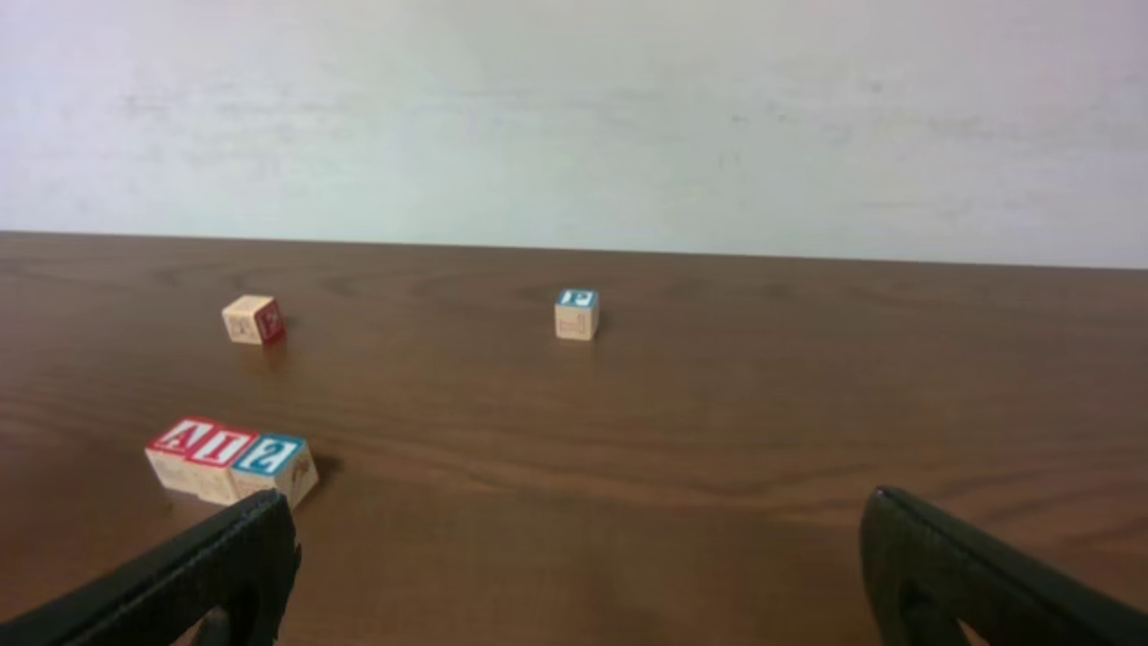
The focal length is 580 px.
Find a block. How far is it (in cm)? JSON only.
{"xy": [576, 307], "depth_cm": 45.8}
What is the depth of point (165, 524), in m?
0.32
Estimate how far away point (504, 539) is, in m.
0.30
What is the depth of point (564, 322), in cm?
46.7
